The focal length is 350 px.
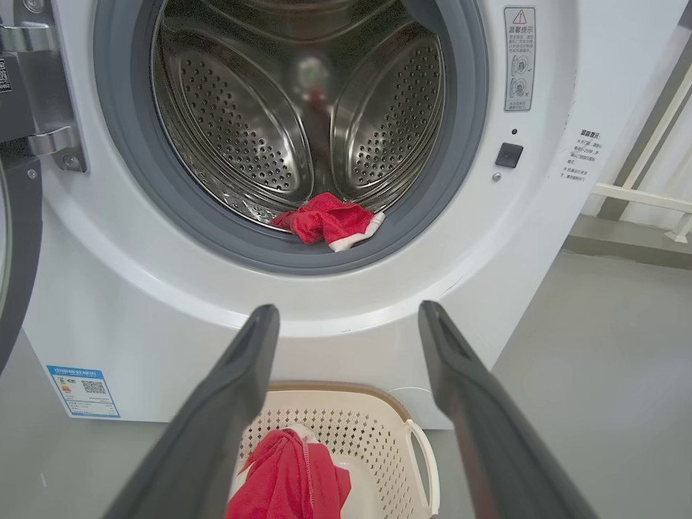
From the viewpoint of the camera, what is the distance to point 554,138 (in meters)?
0.307

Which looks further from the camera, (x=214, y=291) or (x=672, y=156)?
(x=672, y=156)

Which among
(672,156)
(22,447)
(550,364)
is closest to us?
(22,447)

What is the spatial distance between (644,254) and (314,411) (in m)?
1.440

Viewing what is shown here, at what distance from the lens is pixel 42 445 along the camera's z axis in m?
0.474

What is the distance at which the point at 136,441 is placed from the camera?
0.497 metres

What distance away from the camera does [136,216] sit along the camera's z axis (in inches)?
13.55

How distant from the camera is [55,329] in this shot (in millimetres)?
398

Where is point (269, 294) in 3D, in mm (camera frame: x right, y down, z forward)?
(-88, 40, 408)

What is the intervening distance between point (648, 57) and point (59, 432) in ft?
2.628

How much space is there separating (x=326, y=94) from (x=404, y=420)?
1.739ft

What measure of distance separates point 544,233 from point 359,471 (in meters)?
0.397

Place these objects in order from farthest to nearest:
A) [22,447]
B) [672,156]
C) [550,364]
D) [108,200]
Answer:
[672,156] → [550,364] → [22,447] → [108,200]

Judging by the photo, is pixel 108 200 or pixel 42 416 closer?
pixel 108 200

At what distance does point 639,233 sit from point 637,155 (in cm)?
32.7

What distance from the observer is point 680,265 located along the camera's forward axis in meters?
1.265

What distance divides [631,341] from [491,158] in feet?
2.726

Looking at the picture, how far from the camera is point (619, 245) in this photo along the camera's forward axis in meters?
1.273

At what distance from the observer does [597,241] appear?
1262mm

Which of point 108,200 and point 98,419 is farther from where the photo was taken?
point 98,419

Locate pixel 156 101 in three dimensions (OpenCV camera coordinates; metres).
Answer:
(-0.175, -0.147, 0.324)

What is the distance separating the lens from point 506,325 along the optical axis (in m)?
0.430

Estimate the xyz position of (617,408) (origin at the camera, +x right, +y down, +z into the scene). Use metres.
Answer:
(0.532, 0.293, 0.663)
